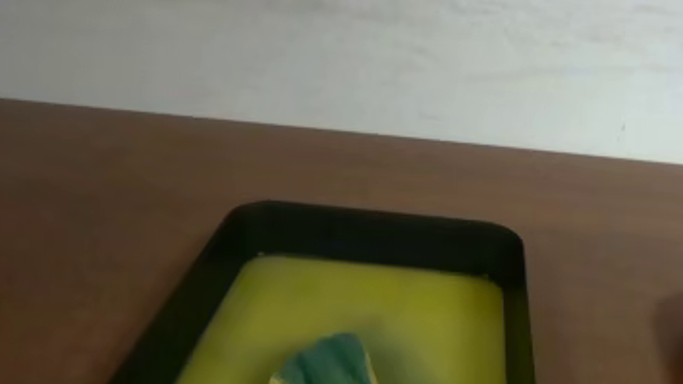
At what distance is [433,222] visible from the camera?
408mm

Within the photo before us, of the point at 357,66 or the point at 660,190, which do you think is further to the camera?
the point at 357,66

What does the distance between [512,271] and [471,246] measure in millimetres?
32

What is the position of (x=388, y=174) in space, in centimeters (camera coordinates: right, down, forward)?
(4.4, -1.5, 56.5)

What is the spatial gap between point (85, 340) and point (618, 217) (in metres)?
0.395

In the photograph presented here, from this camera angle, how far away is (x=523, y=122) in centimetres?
60.8

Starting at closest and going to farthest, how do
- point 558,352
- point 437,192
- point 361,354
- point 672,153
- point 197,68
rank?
point 361,354 < point 558,352 < point 437,192 < point 672,153 < point 197,68

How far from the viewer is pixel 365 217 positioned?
0.419 m

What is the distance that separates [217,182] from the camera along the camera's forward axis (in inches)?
21.60

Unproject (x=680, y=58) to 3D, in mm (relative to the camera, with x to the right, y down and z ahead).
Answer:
(313, -125, 544)

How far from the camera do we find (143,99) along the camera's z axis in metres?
0.694

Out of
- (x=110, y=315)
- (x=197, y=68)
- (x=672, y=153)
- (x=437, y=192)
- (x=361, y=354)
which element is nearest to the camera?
(x=361, y=354)

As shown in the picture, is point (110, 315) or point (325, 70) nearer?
point (110, 315)

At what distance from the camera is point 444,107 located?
2.036ft

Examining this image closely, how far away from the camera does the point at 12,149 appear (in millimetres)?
606

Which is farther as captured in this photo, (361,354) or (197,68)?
(197,68)

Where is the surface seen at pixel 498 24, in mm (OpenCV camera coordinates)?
(146, -156, 572)

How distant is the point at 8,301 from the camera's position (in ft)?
1.329

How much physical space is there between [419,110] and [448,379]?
35.2 centimetres

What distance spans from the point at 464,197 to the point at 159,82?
1.140ft

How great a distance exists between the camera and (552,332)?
365 millimetres

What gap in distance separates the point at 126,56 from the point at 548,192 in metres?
0.441

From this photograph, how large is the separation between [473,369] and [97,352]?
8.11 inches
